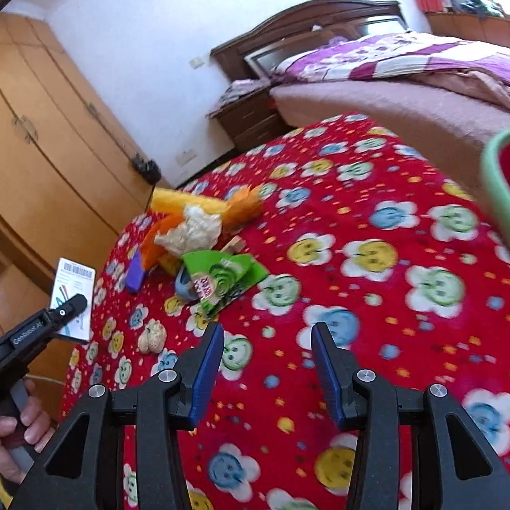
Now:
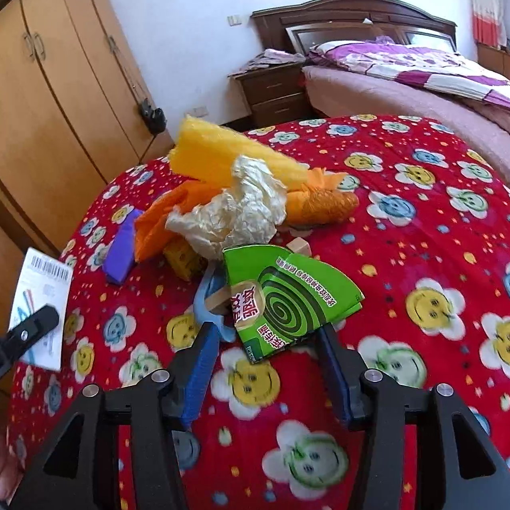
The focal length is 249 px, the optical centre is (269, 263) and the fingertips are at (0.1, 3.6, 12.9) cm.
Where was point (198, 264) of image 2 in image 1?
[179, 263]
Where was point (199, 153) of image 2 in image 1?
[166, 207]
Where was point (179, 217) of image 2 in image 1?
[160, 236]
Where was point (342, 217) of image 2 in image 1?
[256, 215]
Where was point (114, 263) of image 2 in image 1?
[132, 280]
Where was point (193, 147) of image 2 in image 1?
[161, 205]
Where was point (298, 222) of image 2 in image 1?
[232, 225]
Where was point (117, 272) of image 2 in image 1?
[135, 284]
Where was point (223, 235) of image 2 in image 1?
[184, 246]
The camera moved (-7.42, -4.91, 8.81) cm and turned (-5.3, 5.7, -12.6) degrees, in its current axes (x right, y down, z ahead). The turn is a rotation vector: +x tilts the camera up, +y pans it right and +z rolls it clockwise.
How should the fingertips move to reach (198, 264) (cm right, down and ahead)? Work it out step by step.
Same point in image 1: (179, 263)
Lens distortion: small
Corrected for the turn = (179, 263) rotated by (5.3, -5.7, 12.6) degrees = (154, 216)
Disparity in y = 216 − 264 = -48 px
Pixels from centre = 216 − 263 = -47 px
Depth = (focal length × move down − pixels from centre × move ahead) / disparity = (249 × (-4.91) − (-47) × 8.81) / (-48) = (-1222.59 − (-414.07)) / (-48) = -808.52 / (-48) = 16.8 cm
Right of the camera ≈ -5.0 cm
Down from the camera ≈ 0.0 cm
From the fingertips = (right, down, depth) − fingertips = (-5.0, 0.0, 16.8) − (0.1, 3.6, 12.9) = (-5.1, -3.6, 3.9) cm
Between the fingers? no
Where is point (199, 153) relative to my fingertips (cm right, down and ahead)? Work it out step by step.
Same point in image 1: (166, 207)
Lens distortion: too large to triangulate
Depth by eye ≈ 14.1 cm
Right of the camera ≈ -4.4 cm
Down from the camera ≈ -6.9 cm
From the fingertips = (right, down, depth) − fingertips = (-4.4, -6.9, 14.1) − (0.1, 3.6, 12.9) = (-4.5, -10.5, 1.2) cm
Between the fingers? no
